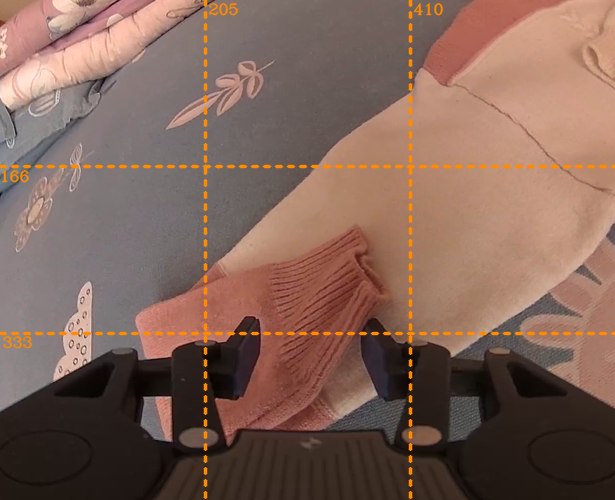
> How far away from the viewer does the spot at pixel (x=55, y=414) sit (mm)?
59 millimetres
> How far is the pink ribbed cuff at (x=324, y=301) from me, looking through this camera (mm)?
164 millimetres
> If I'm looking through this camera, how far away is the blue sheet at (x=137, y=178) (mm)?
353 millimetres
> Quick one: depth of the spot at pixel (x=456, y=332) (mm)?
156 millimetres
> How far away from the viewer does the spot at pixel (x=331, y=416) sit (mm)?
156 millimetres
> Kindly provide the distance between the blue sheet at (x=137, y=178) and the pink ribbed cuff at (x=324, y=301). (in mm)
277 millimetres
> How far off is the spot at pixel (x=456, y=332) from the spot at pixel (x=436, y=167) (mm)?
84 millimetres
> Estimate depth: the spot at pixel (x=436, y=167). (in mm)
185 millimetres
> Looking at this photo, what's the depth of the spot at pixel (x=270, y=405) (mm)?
156 millimetres
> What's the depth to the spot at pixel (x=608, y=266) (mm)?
132 millimetres
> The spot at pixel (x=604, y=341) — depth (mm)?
122 millimetres
